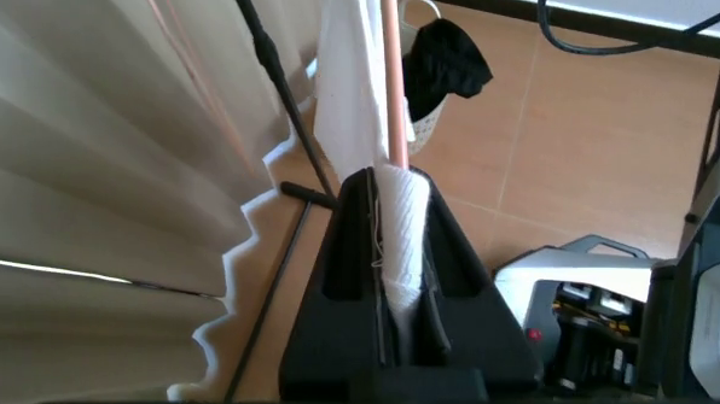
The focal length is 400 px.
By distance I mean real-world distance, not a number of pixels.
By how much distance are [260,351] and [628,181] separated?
1.31 m

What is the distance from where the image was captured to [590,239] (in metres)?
1.03

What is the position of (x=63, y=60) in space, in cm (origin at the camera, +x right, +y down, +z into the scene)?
(-44.2, -21.1, 57.5)

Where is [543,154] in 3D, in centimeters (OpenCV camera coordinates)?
(63.0, -16.2, 134.2)

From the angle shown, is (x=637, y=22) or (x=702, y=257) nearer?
(x=702, y=257)

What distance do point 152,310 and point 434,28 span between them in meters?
1.03

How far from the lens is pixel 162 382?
101.3cm

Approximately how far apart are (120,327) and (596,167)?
146.0cm

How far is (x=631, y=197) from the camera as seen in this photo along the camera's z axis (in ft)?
4.14

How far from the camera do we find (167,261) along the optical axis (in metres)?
0.94

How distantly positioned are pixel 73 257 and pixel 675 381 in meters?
0.83

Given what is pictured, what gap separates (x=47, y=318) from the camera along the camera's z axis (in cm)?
68.7

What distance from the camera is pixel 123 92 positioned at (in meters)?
0.70

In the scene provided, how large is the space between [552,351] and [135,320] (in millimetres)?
1008

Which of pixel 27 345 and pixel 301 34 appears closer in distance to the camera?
pixel 27 345

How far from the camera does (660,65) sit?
54.99 inches

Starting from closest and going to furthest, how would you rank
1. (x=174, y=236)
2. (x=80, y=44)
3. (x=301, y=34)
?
1. (x=80, y=44)
2. (x=174, y=236)
3. (x=301, y=34)

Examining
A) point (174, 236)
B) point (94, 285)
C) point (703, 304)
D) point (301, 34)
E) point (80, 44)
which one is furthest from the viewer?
point (301, 34)

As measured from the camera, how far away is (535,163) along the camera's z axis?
1.34m

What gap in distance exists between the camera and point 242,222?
4.259ft

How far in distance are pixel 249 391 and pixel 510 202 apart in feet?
3.38

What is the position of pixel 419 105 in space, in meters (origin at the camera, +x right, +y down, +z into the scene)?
(0.185, -0.297, 1.201)
